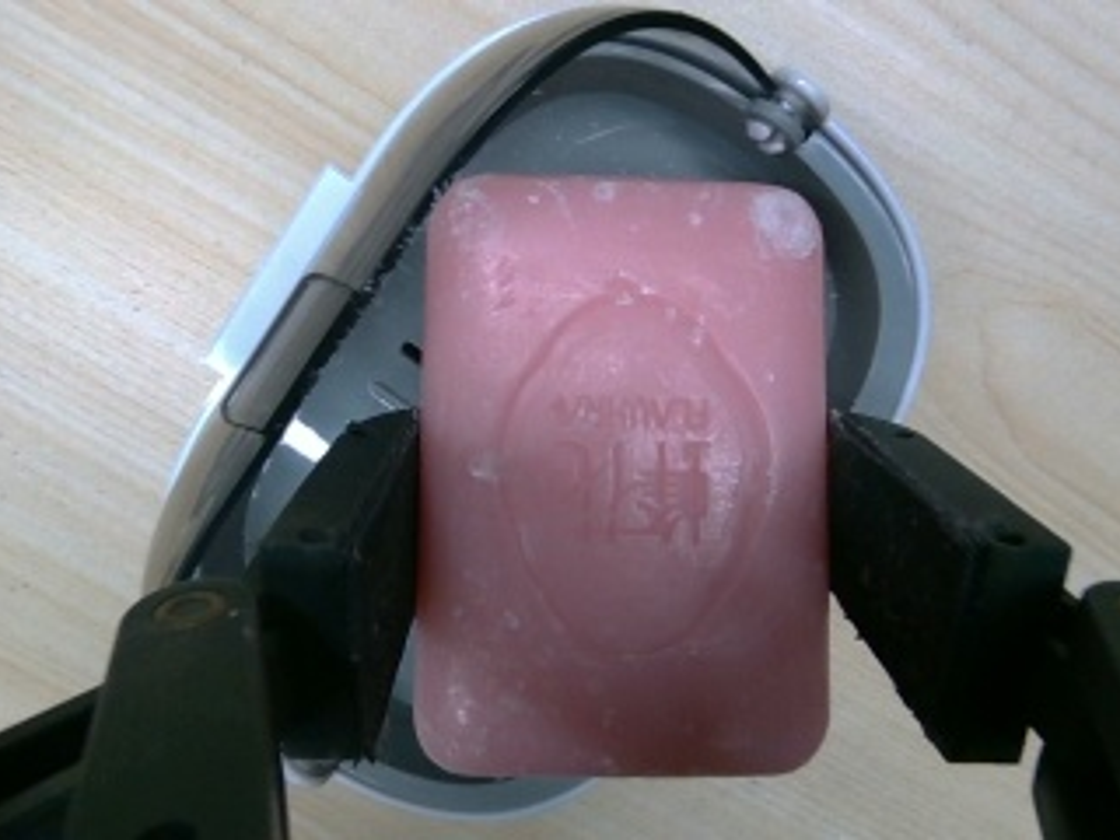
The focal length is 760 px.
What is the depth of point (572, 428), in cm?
8.6
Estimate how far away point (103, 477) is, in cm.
16.4
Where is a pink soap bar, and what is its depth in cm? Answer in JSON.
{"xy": [624, 586], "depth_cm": 8.6}
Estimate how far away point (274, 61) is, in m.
0.148
